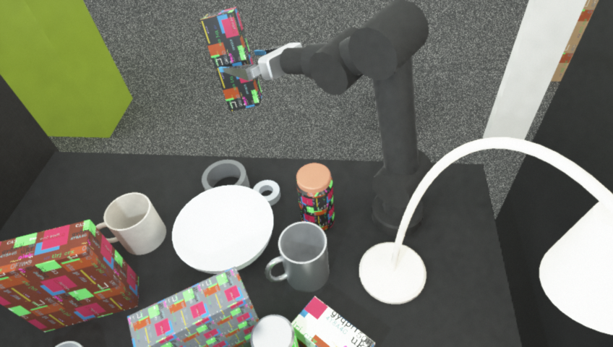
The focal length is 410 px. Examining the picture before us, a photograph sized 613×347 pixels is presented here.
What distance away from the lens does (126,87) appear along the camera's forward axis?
2.428m

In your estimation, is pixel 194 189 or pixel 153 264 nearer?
pixel 153 264

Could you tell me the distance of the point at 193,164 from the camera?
1.014 metres

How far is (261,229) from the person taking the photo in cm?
85.2

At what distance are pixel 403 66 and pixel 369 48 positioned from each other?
0.061 m

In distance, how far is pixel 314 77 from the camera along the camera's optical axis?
70.3 centimetres

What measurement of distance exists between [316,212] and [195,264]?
0.252 m

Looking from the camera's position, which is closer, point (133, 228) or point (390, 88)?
point (390, 88)

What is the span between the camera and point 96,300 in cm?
73.0

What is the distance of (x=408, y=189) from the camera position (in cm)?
72.1

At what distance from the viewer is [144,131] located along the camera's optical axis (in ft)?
7.558

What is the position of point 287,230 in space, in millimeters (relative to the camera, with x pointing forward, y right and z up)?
(739, -34, -102)

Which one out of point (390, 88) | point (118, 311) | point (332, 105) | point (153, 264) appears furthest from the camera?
point (332, 105)

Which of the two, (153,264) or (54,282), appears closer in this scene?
(54,282)

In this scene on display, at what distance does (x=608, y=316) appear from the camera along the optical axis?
37.2 centimetres

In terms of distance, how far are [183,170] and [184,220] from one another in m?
0.199

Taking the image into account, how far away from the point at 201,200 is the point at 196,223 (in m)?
0.048

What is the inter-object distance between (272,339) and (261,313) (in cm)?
15.7

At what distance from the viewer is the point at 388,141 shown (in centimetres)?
68.4

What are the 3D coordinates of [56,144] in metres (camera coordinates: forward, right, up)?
(2.293, -1.388, 0.163)

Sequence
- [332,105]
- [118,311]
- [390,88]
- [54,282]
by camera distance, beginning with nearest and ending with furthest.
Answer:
[390,88] → [54,282] → [118,311] → [332,105]

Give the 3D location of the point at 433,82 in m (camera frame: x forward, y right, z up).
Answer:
(2.379, 0.732, 0.527)

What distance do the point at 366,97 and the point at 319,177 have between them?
1.671 meters
